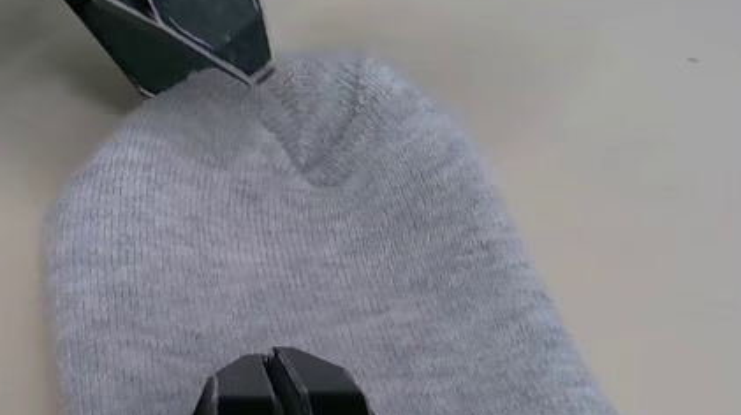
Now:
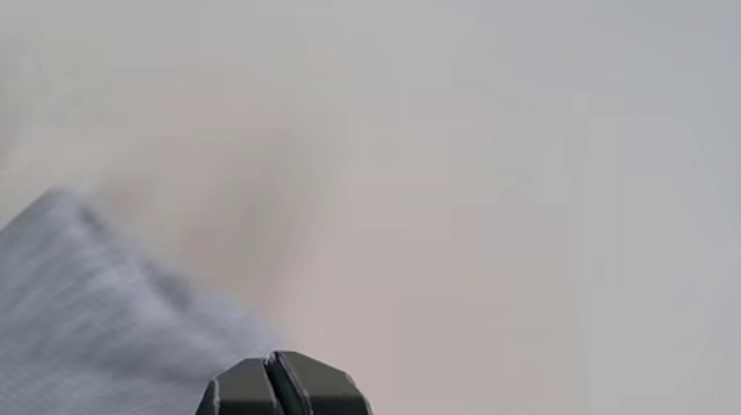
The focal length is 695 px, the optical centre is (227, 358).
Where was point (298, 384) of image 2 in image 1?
on the gripper
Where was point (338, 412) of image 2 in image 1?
on the gripper
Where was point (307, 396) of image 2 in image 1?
on the gripper
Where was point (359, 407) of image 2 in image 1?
on the gripper
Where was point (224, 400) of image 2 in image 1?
on the gripper
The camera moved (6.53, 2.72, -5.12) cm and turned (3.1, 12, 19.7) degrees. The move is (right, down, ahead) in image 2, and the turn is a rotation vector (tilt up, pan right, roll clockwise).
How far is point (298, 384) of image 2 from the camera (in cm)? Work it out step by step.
Same point in image 1: it moves with the camera, so can't triangulate
Depth ≈ 7.8 cm
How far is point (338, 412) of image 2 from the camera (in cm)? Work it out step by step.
Same point in image 1: it moves with the camera, so can't triangulate
Depth ≈ 7.3 cm
